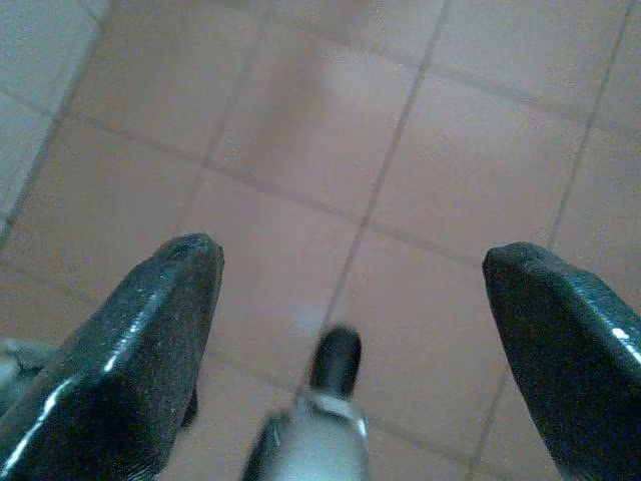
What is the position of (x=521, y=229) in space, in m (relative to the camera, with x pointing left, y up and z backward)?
(-0.306, 0.007, -0.616)

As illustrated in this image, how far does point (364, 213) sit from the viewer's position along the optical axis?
63.6 centimetres

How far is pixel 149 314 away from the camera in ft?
0.209

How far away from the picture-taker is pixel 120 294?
0.221 feet

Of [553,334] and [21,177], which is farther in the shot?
[21,177]

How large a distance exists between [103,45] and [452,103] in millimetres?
595

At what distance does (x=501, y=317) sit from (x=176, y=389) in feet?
0.231

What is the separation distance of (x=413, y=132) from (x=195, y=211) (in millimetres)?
370

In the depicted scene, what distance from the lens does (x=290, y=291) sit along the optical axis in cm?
62.8

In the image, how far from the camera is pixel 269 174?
652 mm

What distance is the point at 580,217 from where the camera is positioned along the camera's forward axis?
61.2 cm

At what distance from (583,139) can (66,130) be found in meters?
0.835

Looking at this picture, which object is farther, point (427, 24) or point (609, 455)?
point (427, 24)

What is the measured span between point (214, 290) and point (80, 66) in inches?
30.33

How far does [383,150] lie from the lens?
2.115 feet

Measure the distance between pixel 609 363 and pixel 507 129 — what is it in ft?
2.145

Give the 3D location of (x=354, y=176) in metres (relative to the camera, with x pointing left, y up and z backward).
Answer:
(-0.053, 0.091, -0.643)

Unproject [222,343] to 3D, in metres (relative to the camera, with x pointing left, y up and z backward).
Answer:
(0.149, -0.167, -0.622)

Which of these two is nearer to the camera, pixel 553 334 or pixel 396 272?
pixel 553 334

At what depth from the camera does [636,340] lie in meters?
0.060

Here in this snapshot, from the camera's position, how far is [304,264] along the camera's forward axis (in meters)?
0.633
